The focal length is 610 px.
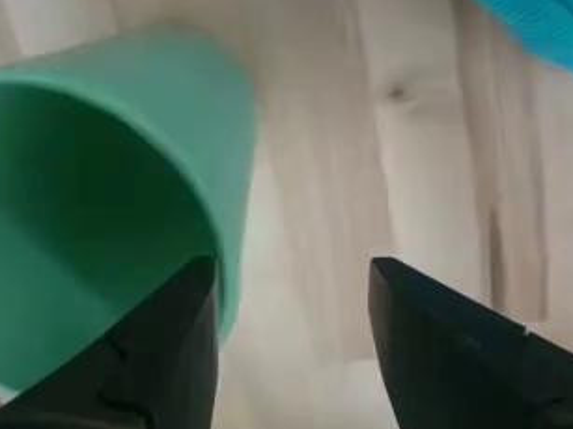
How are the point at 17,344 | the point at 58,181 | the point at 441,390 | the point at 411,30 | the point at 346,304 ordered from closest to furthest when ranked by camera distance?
the point at 441,390, the point at 17,344, the point at 58,181, the point at 411,30, the point at 346,304

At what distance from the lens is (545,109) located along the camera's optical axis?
0.226 meters

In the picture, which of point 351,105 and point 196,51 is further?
point 351,105

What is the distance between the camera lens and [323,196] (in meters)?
0.252

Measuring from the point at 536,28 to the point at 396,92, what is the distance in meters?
0.060

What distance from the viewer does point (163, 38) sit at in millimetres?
197

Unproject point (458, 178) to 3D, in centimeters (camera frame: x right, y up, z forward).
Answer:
(6.7, 1.5, 24.2)

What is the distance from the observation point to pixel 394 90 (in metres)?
0.229

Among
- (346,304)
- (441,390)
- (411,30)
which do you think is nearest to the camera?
(441,390)

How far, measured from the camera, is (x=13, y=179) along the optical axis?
16.7 centimetres

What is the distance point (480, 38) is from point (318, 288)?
0.405ft

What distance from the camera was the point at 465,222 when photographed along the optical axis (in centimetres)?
25.1

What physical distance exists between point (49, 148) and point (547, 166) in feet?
0.592

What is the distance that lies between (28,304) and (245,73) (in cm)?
11.8

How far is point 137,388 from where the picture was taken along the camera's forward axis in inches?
2.41

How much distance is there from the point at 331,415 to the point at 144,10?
8.21 inches

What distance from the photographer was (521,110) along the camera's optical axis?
8.96 inches

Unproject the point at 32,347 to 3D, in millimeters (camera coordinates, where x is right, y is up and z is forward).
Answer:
(-65, -34, 153)

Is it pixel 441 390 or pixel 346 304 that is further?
pixel 346 304

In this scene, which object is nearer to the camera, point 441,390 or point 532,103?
point 441,390

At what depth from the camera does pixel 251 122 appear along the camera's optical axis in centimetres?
21.9

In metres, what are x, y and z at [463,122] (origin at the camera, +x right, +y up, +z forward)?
(0.066, 0.035, 0.232)
